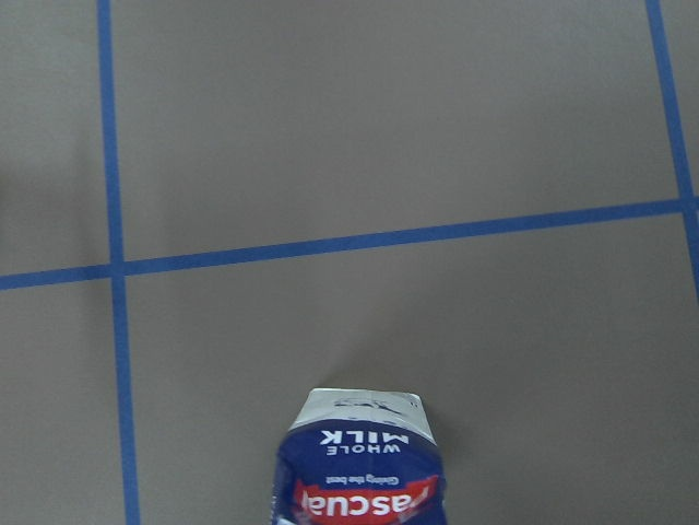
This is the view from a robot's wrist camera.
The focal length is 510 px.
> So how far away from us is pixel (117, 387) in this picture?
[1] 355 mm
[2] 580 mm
[1]
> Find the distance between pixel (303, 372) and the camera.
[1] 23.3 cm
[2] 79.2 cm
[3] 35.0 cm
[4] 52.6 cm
[3]
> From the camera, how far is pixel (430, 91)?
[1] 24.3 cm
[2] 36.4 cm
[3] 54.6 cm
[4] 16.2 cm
[2]
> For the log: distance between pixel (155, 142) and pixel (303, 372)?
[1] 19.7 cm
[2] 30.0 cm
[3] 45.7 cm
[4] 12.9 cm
[1]
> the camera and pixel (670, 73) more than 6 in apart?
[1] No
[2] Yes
[2]
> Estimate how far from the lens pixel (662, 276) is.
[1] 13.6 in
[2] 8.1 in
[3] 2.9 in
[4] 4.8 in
[1]
